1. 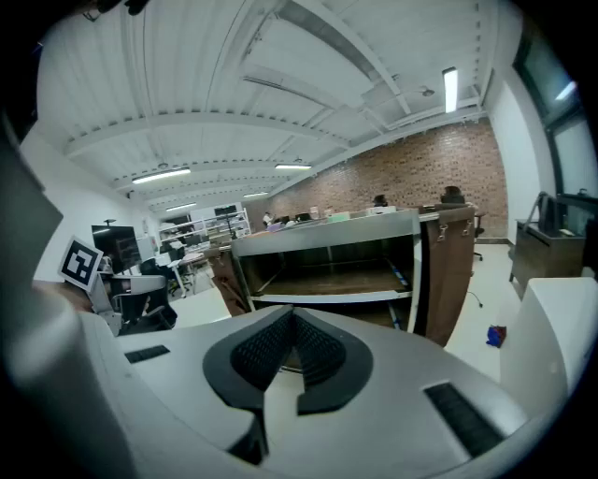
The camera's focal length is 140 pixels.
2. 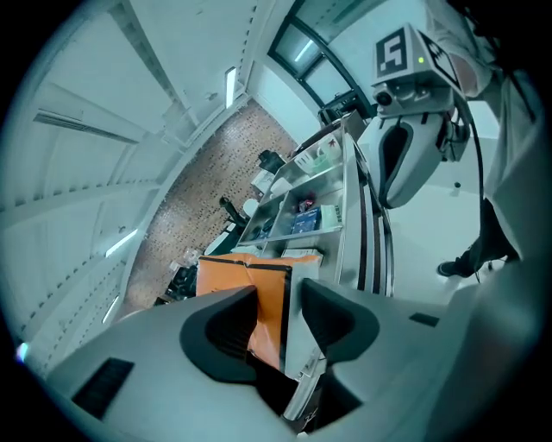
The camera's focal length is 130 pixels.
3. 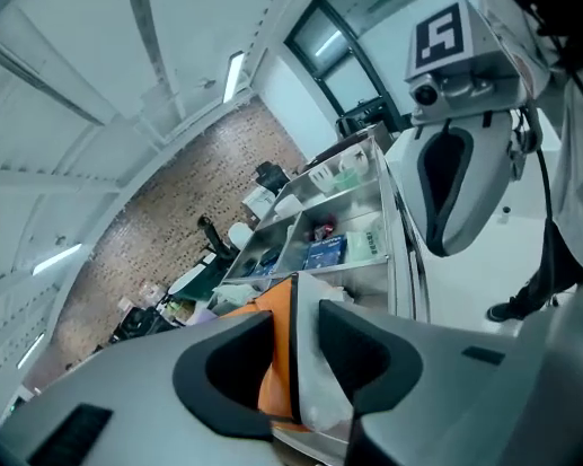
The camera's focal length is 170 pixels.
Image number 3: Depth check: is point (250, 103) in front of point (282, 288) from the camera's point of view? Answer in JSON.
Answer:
{"result": false}
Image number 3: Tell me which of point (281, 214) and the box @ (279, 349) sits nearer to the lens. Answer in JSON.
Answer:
{"result": "box @ (279, 349)"}
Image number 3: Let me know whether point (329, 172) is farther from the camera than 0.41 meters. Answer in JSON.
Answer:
{"result": true}
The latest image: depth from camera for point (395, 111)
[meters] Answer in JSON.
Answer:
{"result_m": 1.90}
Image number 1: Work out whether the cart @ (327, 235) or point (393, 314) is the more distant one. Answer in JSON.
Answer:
{"result": "point (393, 314)"}
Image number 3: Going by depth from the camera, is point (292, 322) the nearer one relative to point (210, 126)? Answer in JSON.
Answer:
{"result": true}
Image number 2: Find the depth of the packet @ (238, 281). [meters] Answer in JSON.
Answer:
{"result_m": 0.10}
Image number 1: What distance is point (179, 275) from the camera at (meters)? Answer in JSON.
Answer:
{"result_m": 2.82}
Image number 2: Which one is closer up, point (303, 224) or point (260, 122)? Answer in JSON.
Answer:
{"result": "point (303, 224)"}
